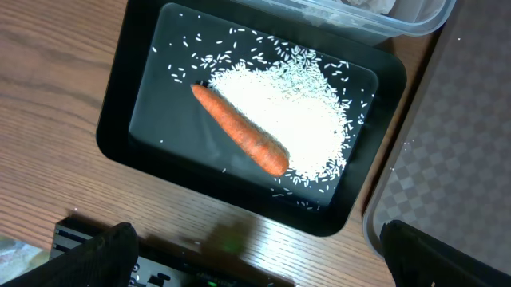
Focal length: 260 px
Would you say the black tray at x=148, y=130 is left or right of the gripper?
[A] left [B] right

A

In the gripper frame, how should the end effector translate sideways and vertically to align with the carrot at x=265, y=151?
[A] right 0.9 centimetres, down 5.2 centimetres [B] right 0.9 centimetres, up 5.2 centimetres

A

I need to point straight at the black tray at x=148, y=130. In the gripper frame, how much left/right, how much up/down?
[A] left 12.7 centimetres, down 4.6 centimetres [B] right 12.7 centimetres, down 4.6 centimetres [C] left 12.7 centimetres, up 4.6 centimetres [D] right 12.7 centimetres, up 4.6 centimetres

A

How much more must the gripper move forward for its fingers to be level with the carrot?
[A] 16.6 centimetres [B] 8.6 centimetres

A

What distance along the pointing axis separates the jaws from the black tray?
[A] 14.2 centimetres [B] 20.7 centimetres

B

